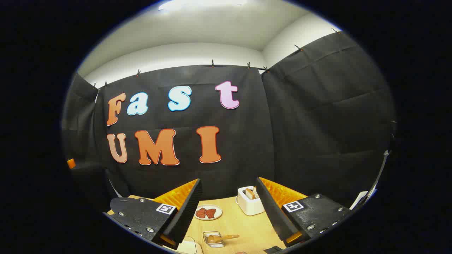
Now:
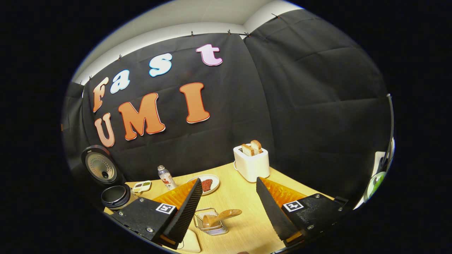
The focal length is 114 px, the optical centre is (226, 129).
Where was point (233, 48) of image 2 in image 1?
[250, 87]
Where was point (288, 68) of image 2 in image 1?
[299, 118]
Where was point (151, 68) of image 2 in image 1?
[170, 100]
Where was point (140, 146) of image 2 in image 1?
[152, 171]
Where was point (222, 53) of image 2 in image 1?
[240, 93]
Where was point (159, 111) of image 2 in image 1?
[175, 147]
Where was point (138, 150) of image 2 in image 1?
[149, 173]
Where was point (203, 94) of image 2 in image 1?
[218, 138]
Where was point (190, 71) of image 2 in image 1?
[208, 112]
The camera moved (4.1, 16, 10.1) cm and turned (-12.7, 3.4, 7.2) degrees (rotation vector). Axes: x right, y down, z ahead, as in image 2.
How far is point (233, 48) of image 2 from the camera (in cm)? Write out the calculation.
Same point in image 1: (250, 87)
Lens distortion: too large to triangulate
Depth ≈ 73.6 cm
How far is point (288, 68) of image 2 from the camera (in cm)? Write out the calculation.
Same point in image 1: (299, 118)
Lens distortion: too large to triangulate
Depth ≈ 58.4 cm
